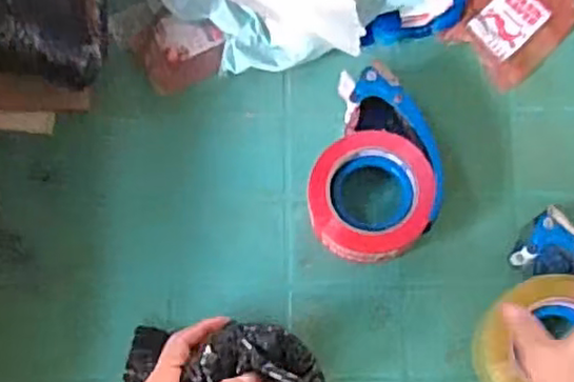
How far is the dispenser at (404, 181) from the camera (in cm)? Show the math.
Endpoints: (371, 65), (371, 263)
Real size ≈ 18.2 cm
Apparent size = 263 − 65 = 198 px
Focal length ≈ 690 px
Distance = focal length × real size / apparent size = 690 × 18.2 / 198 = 63.4 cm
